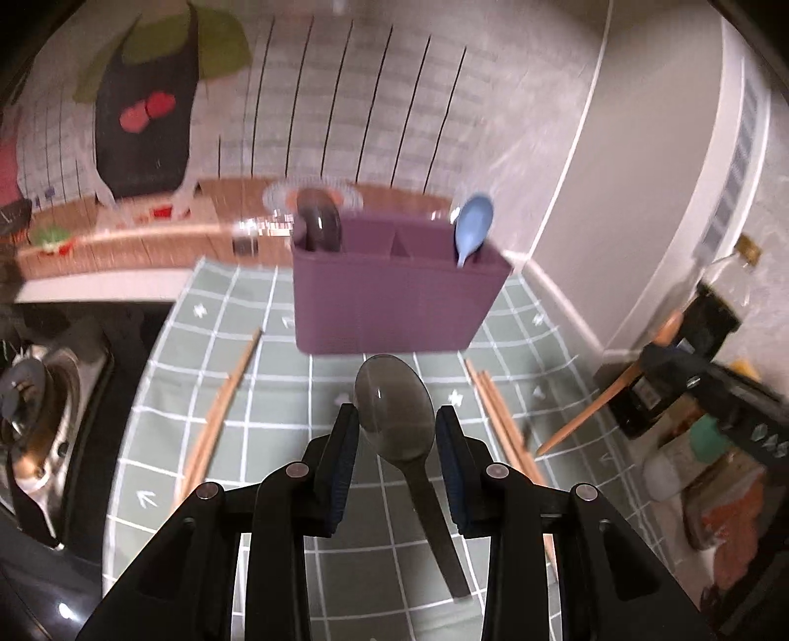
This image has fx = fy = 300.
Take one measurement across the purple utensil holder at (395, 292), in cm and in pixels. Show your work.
Actual span ≈ 13.1 cm
Edges: (401, 216), (403, 352)
Span in pixels = √((403 - 401)² + (352 - 216)²) = 136 px
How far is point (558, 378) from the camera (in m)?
0.304
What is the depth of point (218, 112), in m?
0.217
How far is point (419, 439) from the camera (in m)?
0.129
